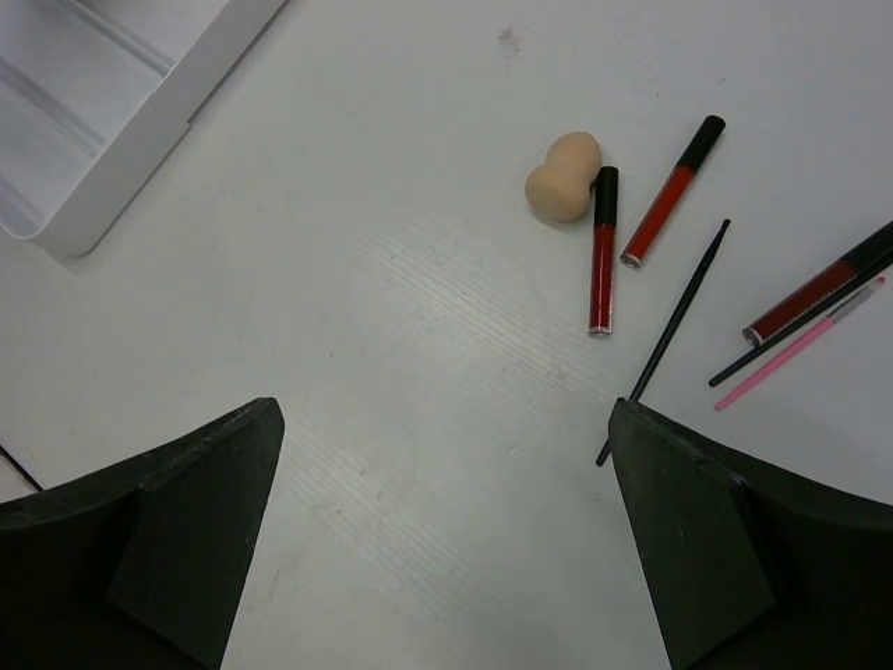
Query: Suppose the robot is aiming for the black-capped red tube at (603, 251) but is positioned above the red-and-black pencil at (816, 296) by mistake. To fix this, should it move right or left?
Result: left
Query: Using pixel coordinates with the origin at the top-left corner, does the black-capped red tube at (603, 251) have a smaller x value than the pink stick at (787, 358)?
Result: yes
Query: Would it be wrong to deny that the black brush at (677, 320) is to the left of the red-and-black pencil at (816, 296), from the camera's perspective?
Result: yes
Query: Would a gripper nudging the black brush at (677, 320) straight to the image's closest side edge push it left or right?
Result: right
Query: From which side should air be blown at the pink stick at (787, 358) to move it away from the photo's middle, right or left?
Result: left
